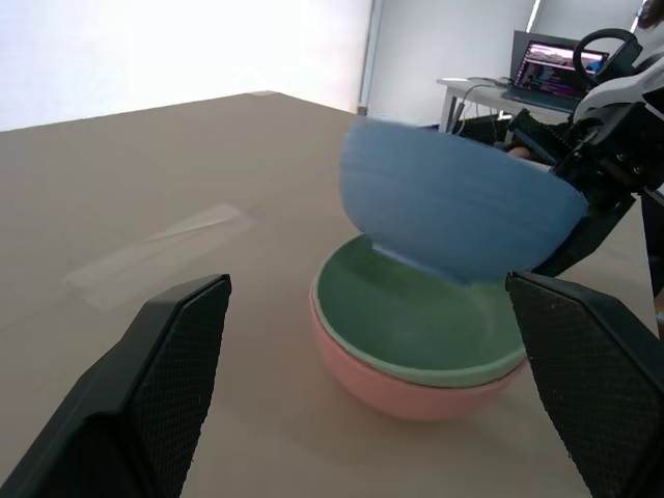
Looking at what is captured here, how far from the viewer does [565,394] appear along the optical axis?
7.8 centimetres

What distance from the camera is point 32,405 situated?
0.221 meters

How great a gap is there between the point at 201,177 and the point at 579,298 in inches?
18.73

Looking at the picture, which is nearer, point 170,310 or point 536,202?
point 170,310

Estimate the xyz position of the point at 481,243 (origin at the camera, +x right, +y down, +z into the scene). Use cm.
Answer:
(7.3, -0.4, 19.8)

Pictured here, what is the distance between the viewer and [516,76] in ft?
4.388

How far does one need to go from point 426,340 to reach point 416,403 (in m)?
0.079

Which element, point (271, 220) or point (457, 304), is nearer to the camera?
point (457, 304)

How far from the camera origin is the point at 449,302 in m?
0.283

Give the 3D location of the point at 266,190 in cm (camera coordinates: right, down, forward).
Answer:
(-7.8, -7.2, 48.7)

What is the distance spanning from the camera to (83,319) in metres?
0.281

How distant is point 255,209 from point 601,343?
0.400 m

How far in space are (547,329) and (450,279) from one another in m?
0.145

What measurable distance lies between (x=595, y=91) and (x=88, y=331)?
0.361 m

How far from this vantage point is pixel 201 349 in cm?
8.0

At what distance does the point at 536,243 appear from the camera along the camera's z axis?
198mm

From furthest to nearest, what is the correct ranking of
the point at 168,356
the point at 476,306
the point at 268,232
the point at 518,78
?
the point at 518,78 → the point at 268,232 → the point at 476,306 → the point at 168,356

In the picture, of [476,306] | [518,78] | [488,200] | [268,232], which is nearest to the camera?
[488,200]

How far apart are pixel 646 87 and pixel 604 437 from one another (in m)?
0.226

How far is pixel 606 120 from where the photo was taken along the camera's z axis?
234mm

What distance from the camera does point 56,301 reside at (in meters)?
0.293

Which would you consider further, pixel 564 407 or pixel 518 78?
pixel 518 78

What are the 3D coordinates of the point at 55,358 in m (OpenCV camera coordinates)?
(-0.170, 0.067, 0.249)
